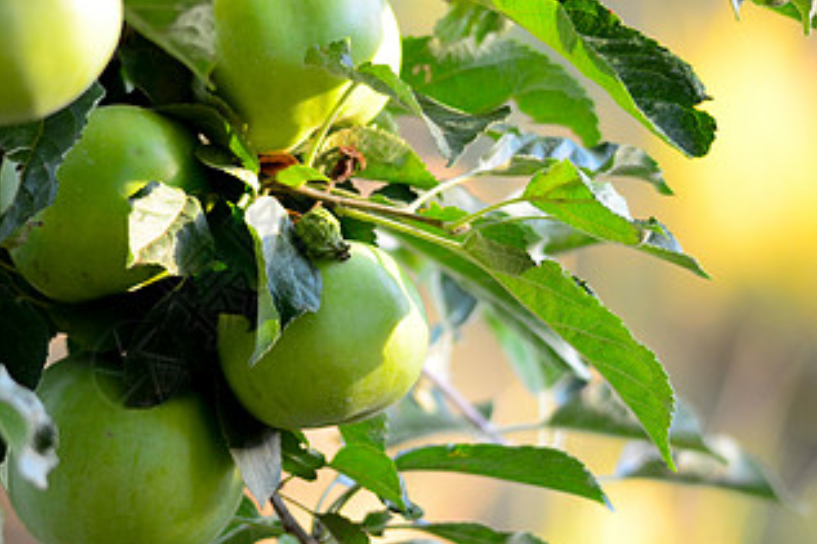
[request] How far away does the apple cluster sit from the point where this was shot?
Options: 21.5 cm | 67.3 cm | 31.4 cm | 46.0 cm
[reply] 67.3 cm
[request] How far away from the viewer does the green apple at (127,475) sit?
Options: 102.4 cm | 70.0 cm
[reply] 70.0 cm
